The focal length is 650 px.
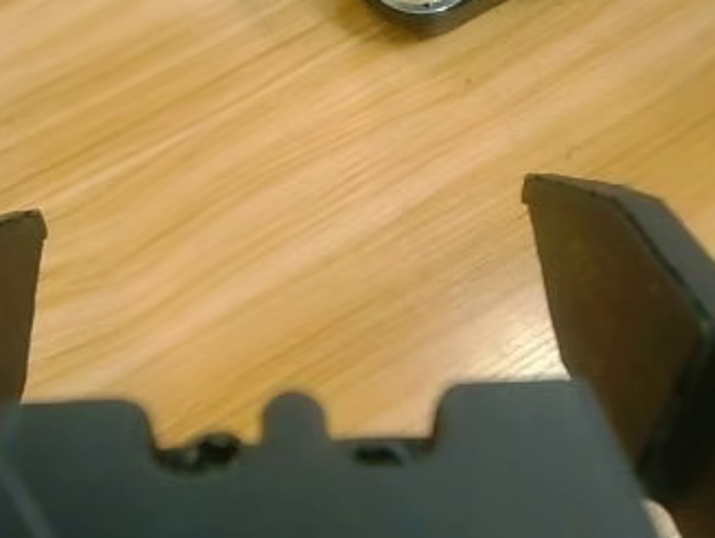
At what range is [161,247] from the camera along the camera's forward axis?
29.7cm

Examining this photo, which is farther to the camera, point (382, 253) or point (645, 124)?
point (645, 124)

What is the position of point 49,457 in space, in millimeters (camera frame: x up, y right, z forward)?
(-16, -26, 52)

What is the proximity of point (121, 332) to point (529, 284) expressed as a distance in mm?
188

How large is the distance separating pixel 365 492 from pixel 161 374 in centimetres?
24.7

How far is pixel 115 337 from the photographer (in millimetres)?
283

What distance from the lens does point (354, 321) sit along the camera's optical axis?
298 millimetres

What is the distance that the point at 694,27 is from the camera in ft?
1.201

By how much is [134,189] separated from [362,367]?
0.137 meters

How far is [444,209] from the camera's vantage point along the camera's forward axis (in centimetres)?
31.9

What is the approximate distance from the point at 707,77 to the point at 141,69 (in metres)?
0.291

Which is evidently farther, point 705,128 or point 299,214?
point 705,128

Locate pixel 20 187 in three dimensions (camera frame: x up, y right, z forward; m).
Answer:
(0.039, -0.162, 0.297)

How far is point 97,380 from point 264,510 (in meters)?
0.253

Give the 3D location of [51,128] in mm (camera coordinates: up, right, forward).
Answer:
(70, -152, 308)

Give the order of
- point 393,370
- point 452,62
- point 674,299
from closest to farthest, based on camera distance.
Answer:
point 674,299
point 393,370
point 452,62

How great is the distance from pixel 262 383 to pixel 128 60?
180 millimetres

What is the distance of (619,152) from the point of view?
33.9cm

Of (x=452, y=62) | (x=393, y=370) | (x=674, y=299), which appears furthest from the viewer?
(x=452, y=62)

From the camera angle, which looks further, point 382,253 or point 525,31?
point 525,31

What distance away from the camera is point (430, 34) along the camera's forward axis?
1.134ft

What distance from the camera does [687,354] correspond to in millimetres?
82

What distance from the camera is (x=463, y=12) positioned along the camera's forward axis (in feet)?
1.102
